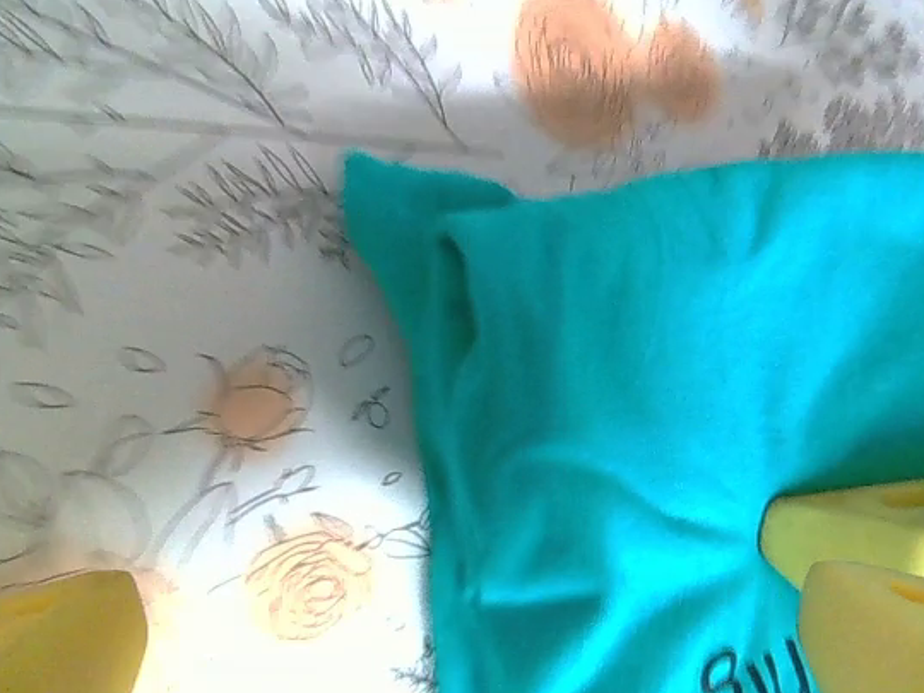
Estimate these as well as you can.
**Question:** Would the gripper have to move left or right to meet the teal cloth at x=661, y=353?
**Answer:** Right

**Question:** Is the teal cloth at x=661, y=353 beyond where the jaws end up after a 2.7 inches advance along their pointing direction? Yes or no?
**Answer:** No

